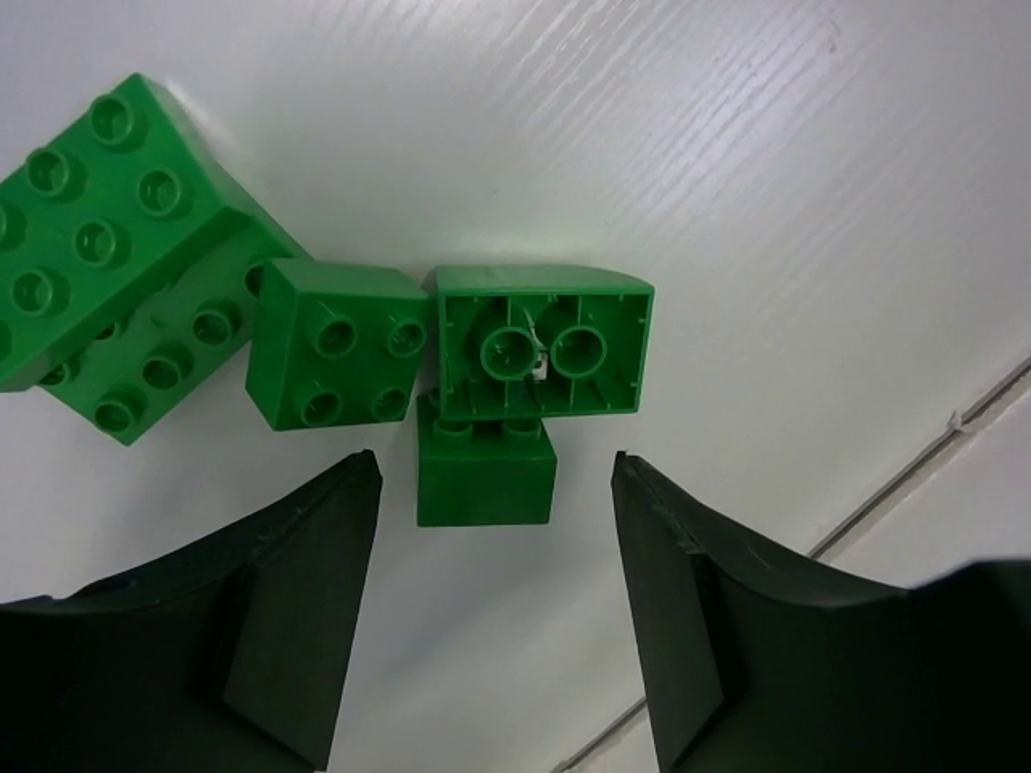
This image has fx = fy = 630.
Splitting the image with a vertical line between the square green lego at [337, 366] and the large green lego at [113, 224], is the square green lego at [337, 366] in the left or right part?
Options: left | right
right

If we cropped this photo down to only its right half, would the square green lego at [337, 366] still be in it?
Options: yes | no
no

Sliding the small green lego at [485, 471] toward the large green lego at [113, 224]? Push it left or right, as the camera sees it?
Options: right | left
left

